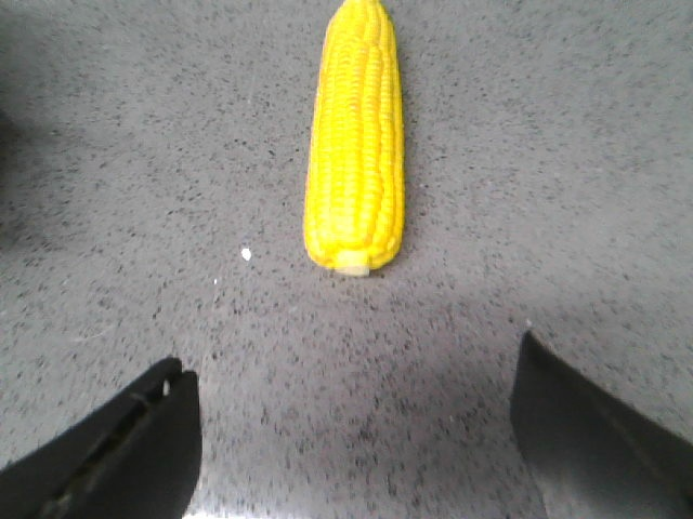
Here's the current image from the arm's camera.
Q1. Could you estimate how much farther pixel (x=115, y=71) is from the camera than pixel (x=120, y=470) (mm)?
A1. 245 mm behind.

